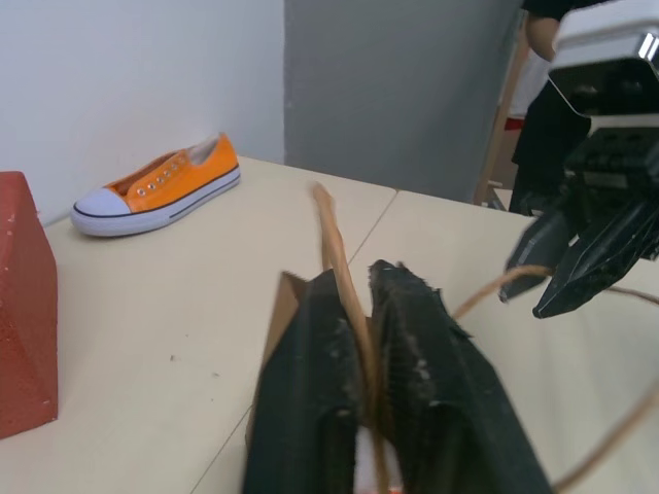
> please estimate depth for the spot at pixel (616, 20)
15.7 centimetres
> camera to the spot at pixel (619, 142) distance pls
18.7 centimetres
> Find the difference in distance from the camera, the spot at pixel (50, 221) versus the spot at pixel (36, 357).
23.4 centimetres
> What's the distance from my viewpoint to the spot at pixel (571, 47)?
16.9 centimetres
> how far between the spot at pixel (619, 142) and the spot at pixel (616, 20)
5.5 centimetres
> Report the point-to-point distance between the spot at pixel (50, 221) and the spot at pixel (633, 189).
58.5 centimetres
